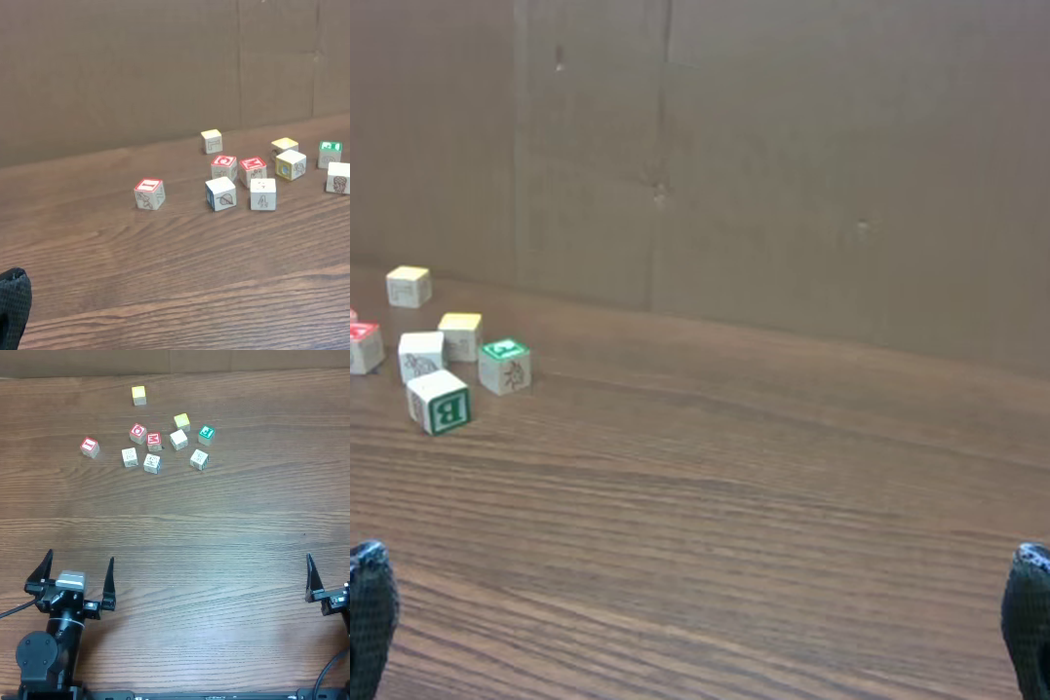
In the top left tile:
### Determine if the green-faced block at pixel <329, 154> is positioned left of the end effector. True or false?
false

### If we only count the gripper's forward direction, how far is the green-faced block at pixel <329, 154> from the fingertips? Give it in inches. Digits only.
13.7

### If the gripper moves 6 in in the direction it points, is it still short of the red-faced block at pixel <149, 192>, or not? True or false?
true

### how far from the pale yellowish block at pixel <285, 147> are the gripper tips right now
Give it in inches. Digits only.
16.1

